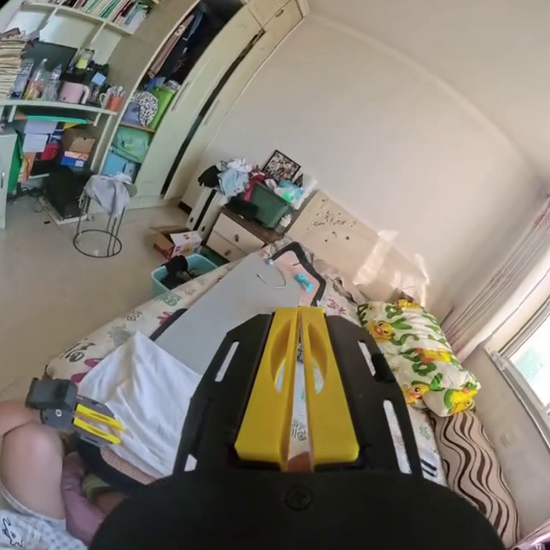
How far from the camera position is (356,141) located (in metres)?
2.532

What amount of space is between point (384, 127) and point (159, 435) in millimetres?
3282

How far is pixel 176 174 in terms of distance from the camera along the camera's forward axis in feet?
9.419

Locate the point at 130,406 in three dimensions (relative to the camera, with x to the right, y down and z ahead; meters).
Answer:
(-0.419, 0.350, 0.550)

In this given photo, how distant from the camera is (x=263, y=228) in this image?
8.808ft

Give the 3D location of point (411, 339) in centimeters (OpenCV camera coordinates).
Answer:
(110.4, 50.0, 169.9)

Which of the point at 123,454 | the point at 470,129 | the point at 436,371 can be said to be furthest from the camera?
the point at 470,129

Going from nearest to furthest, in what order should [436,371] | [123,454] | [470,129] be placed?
[123,454] < [436,371] < [470,129]

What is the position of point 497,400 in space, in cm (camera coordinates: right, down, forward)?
(181.3, 95.5, 123.8)

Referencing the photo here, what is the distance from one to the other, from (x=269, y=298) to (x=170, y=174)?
7.595 ft

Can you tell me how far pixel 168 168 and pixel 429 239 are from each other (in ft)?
10.721

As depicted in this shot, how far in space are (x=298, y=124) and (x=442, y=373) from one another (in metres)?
2.964

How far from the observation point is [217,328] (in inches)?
41.32

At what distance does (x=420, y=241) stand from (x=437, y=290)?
670 millimetres

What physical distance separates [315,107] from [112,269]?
2745 millimetres

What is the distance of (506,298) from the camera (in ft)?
5.151

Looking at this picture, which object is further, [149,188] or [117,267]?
[149,188]

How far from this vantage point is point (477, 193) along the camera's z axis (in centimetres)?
224.1

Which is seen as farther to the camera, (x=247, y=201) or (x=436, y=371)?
(x=247, y=201)

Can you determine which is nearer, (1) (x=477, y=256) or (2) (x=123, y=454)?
(2) (x=123, y=454)

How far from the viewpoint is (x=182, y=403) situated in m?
0.657

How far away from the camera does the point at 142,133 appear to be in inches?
82.98

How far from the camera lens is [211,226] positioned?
2675mm
